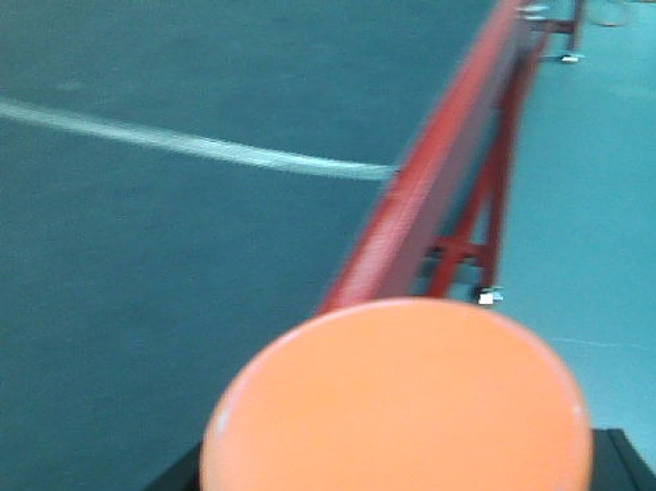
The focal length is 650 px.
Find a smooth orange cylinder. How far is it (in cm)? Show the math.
Position in the image: (394, 448)
Edges: (202, 464), (590, 464)
Span in the image = 590 − 202 = 388 px
True span ≈ 4.9 cm
Depth = focal length × true span / span in the image = 650 × 4.9 / 388 = 8.2 cm
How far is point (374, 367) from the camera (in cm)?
9.6
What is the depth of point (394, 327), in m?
0.102
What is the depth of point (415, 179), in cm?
61.6
